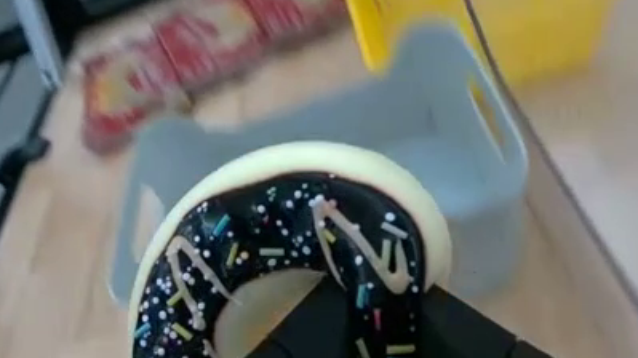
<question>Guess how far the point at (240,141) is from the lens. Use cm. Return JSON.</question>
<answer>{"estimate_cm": 32.9}</answer>
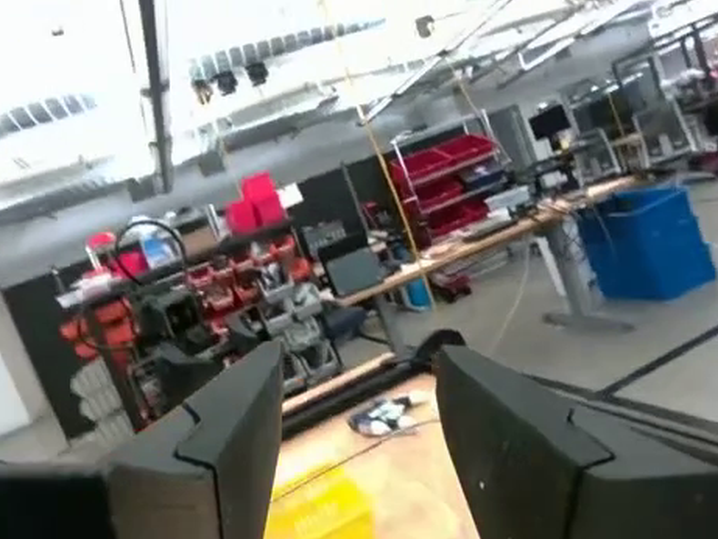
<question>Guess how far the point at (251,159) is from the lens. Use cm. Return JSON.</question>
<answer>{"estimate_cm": 473.8}</answer>
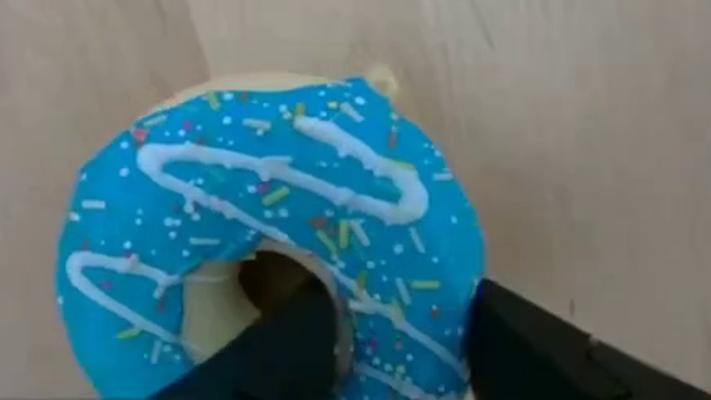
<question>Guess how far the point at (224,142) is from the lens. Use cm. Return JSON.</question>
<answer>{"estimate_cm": 8.0}</answer>
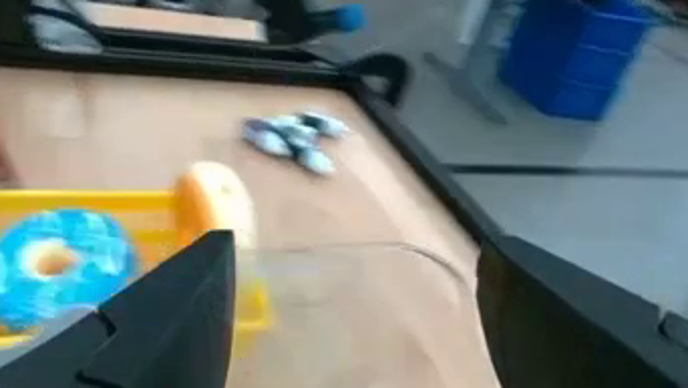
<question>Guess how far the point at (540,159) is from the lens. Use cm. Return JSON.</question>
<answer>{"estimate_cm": 281.9}</answer>
